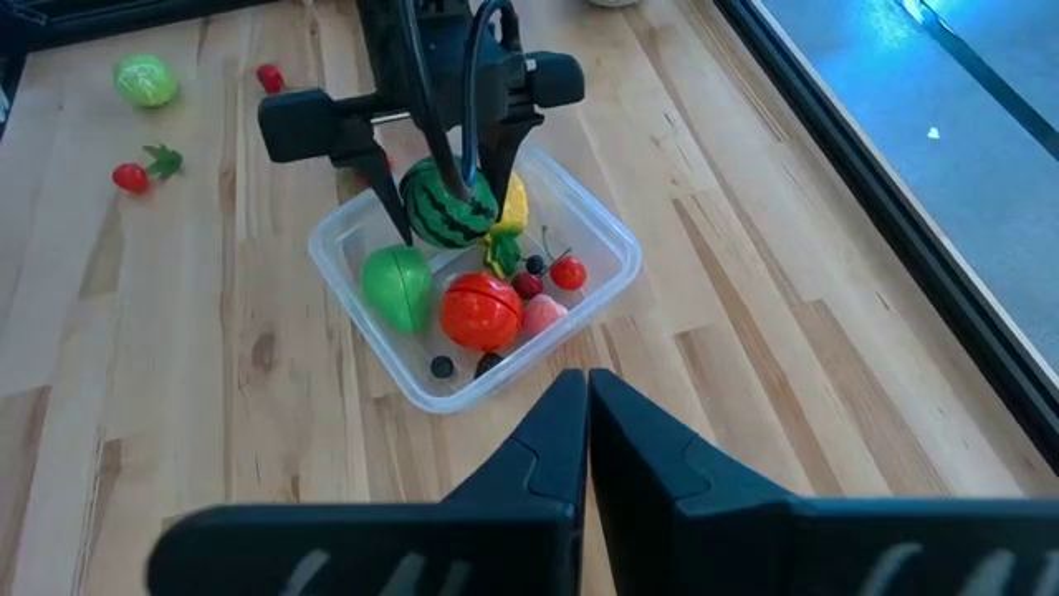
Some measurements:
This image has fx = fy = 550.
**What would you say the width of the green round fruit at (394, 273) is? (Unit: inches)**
Around 1.9 inches across.

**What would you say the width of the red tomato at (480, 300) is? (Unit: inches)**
Around 2.1 inches across.

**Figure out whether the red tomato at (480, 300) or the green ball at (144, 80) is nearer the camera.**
Looks like the red tomato.

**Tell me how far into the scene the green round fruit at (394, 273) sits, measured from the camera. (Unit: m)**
That's 0.371 meters.

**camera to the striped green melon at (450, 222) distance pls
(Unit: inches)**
Estimated at 13.3 inches.

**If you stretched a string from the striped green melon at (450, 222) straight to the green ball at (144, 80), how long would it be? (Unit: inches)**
Approximately 14.7 inches.

